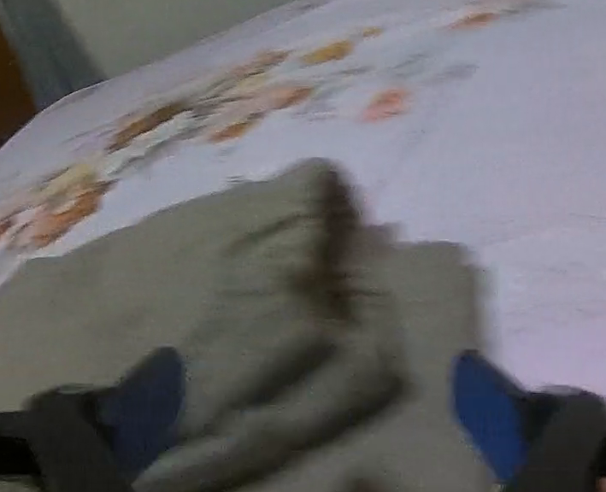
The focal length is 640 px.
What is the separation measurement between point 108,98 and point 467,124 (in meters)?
0.914

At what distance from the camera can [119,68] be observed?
206.7 cm

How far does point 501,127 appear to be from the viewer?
0.394 metres

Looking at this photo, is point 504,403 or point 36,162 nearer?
point 504,403

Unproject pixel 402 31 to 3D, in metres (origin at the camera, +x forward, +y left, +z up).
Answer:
(0.682, -0.111, 0.242)

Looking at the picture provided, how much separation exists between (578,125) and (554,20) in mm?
208

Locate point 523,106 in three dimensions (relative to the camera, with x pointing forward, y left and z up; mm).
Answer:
(406, -149, 94)

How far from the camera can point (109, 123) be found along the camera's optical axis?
0.956 m

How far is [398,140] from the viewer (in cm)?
44.7

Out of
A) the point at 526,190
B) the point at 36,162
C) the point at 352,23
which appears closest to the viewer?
the point at 526,190

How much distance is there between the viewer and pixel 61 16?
195.1 cm

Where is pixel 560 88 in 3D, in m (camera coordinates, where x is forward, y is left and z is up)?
(0.401, -0.176, 0.107)

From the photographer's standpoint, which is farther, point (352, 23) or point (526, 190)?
point (352, 23)

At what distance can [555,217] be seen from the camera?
29.7cm

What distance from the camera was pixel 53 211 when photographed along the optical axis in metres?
0.670

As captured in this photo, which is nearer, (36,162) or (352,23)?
(352,23)

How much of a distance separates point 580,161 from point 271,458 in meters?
0.229

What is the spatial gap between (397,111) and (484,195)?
172 millimetres

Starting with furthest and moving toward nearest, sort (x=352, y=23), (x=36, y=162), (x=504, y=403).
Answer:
(x=36, y=162), (x=352, y=23), (x=504, y=403)

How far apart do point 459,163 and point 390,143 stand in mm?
80

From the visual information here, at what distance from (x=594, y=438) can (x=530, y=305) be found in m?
0.190

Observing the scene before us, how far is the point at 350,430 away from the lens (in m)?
0.227

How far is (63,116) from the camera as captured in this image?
1238 millimetres
